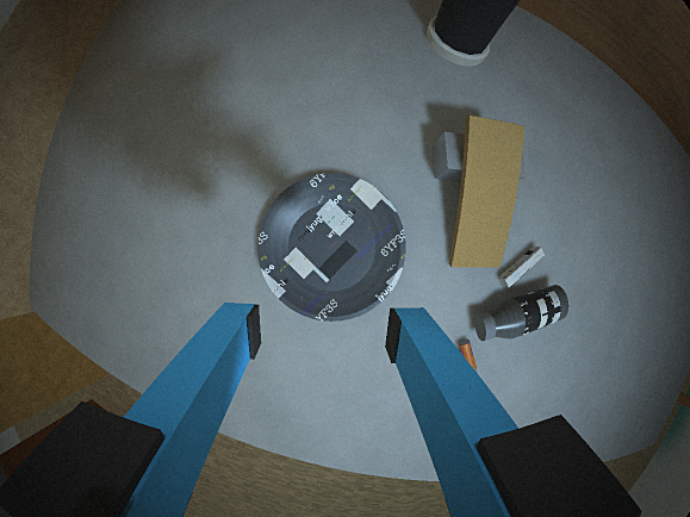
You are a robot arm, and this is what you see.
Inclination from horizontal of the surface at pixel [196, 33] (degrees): 0 deg
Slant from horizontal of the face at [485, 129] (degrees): 25 deg
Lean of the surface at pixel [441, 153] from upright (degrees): 2 deg
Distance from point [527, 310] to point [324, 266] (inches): 9.3 in
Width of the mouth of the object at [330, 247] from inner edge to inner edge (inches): 5.8 in
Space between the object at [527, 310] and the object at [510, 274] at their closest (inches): 0.5 in
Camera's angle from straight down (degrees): 3 deg
